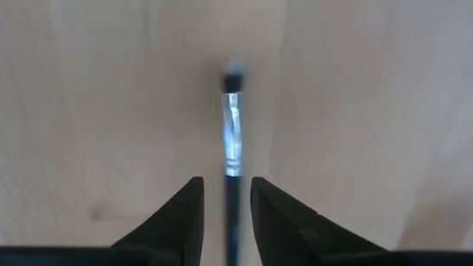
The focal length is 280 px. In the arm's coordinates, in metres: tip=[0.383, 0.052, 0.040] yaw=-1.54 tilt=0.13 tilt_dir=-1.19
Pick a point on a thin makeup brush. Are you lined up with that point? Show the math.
Thin makeup brush: at (231, 159)
Spot straight below the gripper: (211, 165)
Error right in the picture ≈ 0.010 m
Error up in the picture ≈ 0.004 m
Picture right, in the arm's axes = (cos(yaw), sin(yaw)) = (cos(-1.54), sin(-1.54)) = (0.031, -1.000)
Picture up, in the arm's axes = (-sin(yaw), cos(yaw)) = (1.000, 0.031)
Move = error right · picture right + error up · picture up = 0.010 · (0.031, -1.000) + 0.004 · (1.000, 0.031) = (0.004, -0.010) m
Goal = tip + move = (0.383, 0.052) + (0.004, -0.010) = (0.387, 0.042) m
Distance to move = √(0.004² + (-0.010)²) = 0.011 m
Lined up (within 0.02 m)? 0.011 < 0.02, so yes
